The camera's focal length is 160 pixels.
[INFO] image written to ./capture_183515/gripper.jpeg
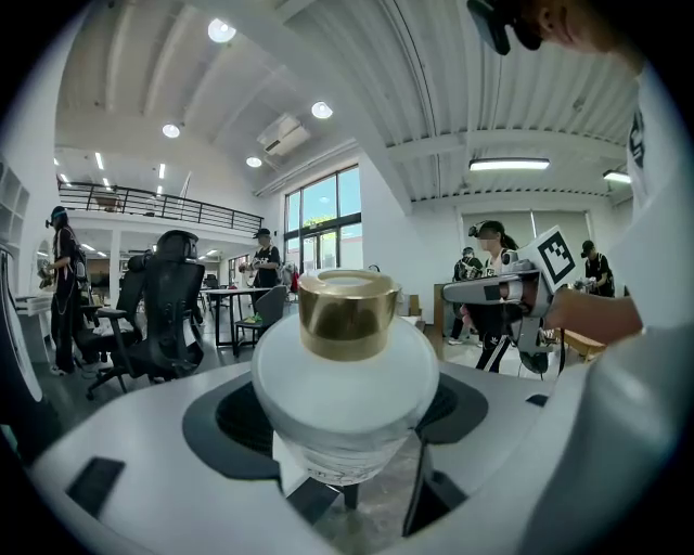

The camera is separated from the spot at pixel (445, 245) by 3.06 m.
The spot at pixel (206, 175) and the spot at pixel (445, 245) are 7.01 m apart.
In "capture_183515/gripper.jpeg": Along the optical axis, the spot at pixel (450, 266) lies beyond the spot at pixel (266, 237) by 0.86 m.
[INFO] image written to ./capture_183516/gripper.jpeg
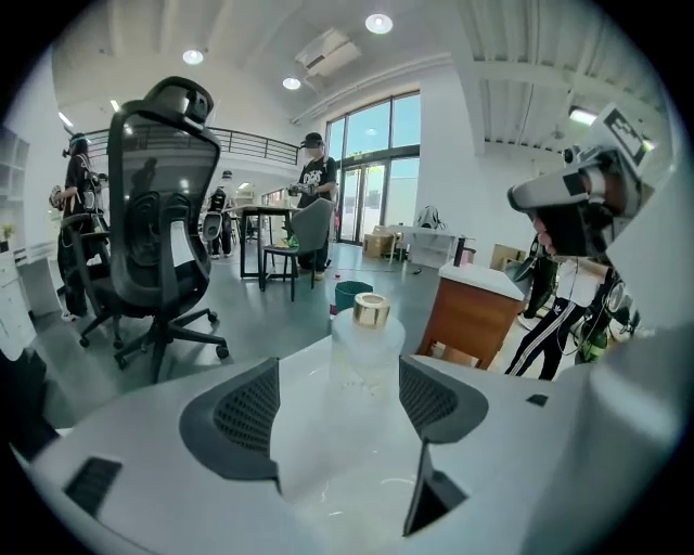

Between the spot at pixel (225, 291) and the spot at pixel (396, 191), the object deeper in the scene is the spot at pixel (396, 191).
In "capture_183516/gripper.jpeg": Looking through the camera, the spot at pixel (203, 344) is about 0.67 m away.
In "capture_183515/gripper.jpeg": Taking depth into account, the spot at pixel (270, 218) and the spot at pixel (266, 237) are 4.32 m apart.
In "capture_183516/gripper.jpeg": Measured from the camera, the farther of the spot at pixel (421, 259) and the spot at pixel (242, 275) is the spot at pixel (421, 259).
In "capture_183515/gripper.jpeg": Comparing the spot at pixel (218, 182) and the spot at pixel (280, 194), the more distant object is the spot at pixel (280, 194).
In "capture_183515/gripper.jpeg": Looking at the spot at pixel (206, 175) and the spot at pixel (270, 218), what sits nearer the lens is the spot at pixel (206, 175).
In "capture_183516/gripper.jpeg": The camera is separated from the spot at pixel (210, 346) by 0.68 m.
